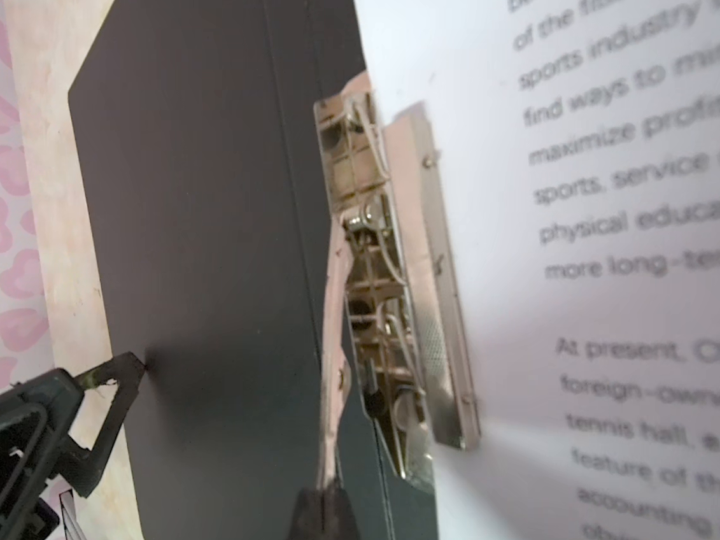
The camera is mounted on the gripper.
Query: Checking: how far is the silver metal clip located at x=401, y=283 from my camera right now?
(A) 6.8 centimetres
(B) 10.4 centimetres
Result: (B) 10.4 centimetres
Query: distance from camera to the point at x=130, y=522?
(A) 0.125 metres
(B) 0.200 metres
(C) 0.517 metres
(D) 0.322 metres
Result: (D) 0.322 metres
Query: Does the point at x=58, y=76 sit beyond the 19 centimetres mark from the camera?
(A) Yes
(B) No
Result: (A) Yes
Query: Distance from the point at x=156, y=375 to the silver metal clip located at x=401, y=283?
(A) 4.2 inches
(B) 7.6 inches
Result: (B) 7.6 inches
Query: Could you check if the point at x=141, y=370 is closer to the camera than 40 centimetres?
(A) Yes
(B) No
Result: (A) Yes
